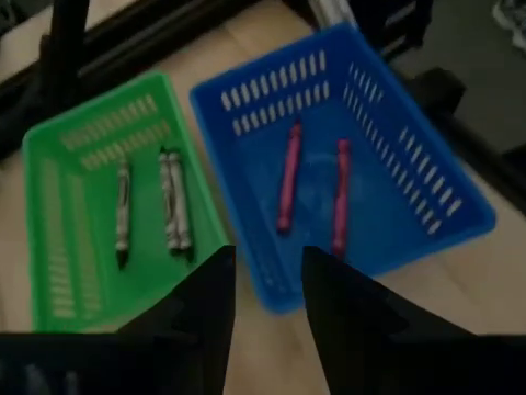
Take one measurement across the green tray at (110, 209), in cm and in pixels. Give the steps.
Physical size ≈ 11.2 cm
Edge pixels: (29, 240), (204, 172)
Size in pixels = √((204 − 29)² + (240 − 172)²) = 188 px
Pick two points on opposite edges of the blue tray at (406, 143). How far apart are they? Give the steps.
Physical size ≈ 10.9 cm
Edge pixels: (226, 202), (429, 121)
Size in pixels = √((429 − 226)² + (202 − 121)²) = 219 px
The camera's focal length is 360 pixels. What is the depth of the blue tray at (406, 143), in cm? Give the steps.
Depth = focal length × physical size ÷ size in pixels = 360 × 10.9 ÷ 219 = 17.9 cm
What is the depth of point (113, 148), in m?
0.27
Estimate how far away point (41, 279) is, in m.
0.20
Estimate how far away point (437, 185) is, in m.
0.18
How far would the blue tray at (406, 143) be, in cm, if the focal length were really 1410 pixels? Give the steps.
Depth = focal length × physical size ÷ size in pixels = 1410 × 10.9 ÷ 219 = 70.2 cm
